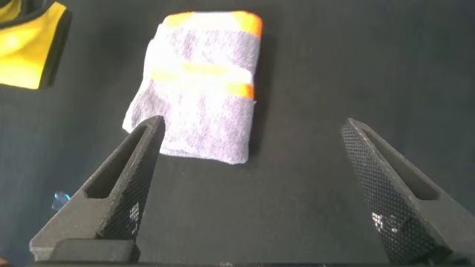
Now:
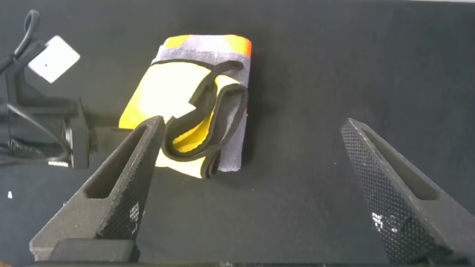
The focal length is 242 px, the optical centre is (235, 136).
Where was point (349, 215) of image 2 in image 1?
[362, 212]
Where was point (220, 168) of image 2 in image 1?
[226, 161]
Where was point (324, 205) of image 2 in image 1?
[336, 201]
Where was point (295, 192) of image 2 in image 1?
[305, 186]
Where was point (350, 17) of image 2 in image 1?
out of view
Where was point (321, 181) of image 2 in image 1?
[333, 175]
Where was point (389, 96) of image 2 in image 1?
[412, 85]
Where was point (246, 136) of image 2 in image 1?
[253, 125]
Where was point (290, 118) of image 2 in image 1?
[301, 106]
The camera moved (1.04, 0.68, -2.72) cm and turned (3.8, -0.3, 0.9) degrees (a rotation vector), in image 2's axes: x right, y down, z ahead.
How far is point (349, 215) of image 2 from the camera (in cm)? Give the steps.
Match in image 1: (362, 212)
Lens distortion: small
Without the rotation = (362, 212) rotated by (-3.8, 0.3, -0.9) degrees = (368, 228)
Parallax in x = 368 - 349 = 19 px
Pixels from centre = 368 - 235 = 133 px
Depth = (focal length * move right - pixels from centre * move ahead) / parallax = (242 * 1.04 - 133 * (-2.72)) / 19 = (251.68 - (-361.76)) / 19 = 613.44 / 19 = 32.3 cm
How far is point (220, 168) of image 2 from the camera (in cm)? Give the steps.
Match in image 1: (226, 161)
Lens distortion: small
Without the rotation = (226, 161) rotated by (-3.8, 0.3, -0.9) degrees = (228, 177)
Parallax in y = 177 - 168 = 9 px, too small to triangulate
Estimated depth: about 34.0 cm
